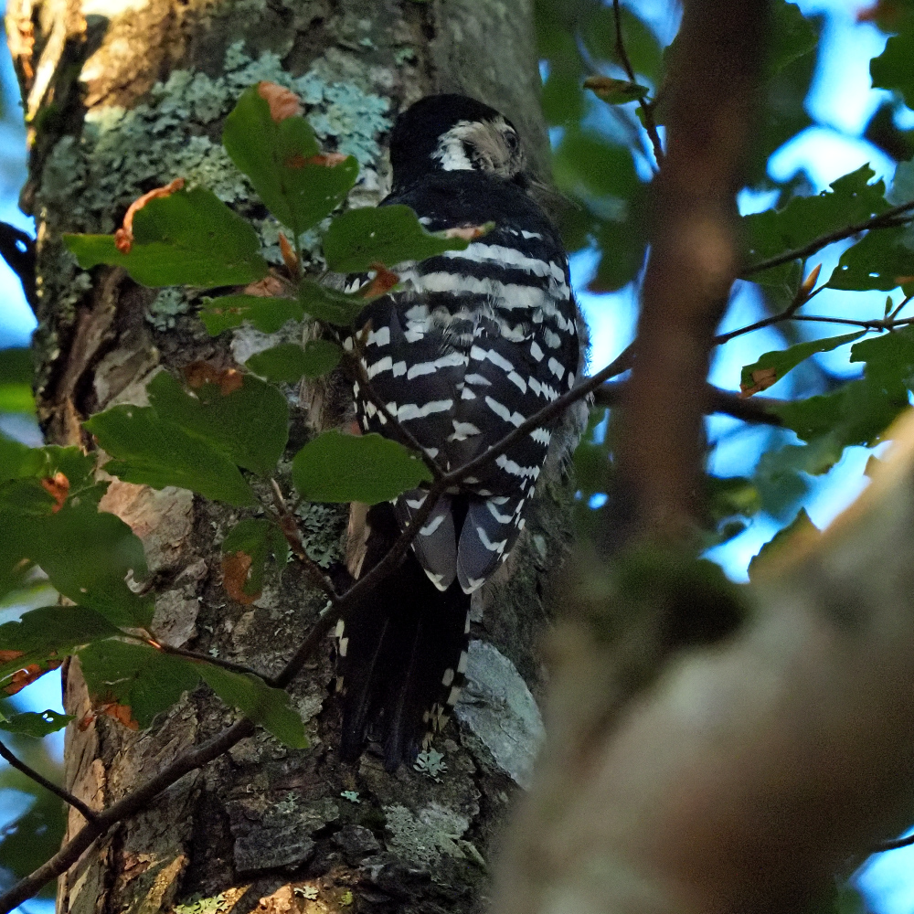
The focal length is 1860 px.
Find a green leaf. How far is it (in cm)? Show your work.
Location: (176, 677)
Endpoints: (79, 663), (299, 716)
Apparent size = √((299 - 79)² + (716 - 663)²) = 226 px
Physical size ≈ 4.6 cm
Distance = focal length × physical size / apparent size = 1860 × 4.6 / 226 = 37.9 cm
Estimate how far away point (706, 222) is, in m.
0.266
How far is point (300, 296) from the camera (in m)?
0.347
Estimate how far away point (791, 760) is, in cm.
25.9
